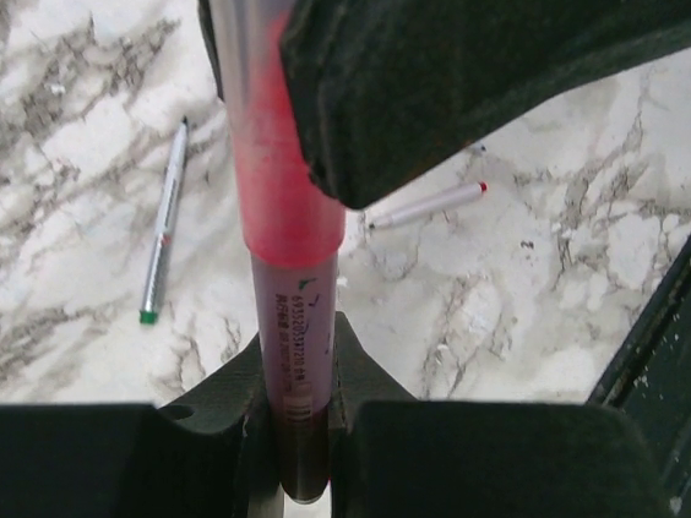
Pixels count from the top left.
depth reading for the surface at [690, 247] = 14 in
the surface at [260, 53] z-depth = 2 in
distance camera to the surface at [618, 189] = 14 in
viewer distance to the surface at [594, 355] = 13 in
range the surface at [414, 261] to the surface at [17, 210] = 10 in
the surface at [17, 210] distance from viewpoint = 11 in
